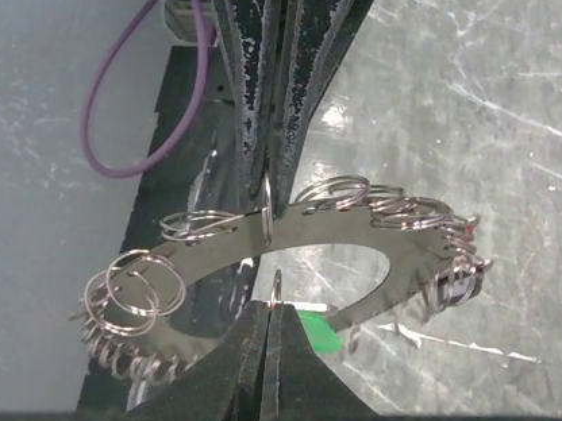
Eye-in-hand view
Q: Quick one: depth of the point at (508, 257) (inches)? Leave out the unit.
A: 16.5
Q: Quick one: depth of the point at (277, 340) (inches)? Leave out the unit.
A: 4.4
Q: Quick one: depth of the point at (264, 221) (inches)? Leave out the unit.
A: 6.2
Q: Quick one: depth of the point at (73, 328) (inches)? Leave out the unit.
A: 19.2
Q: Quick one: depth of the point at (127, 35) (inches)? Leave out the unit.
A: 21.8
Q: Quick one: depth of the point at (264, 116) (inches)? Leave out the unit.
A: 5.4
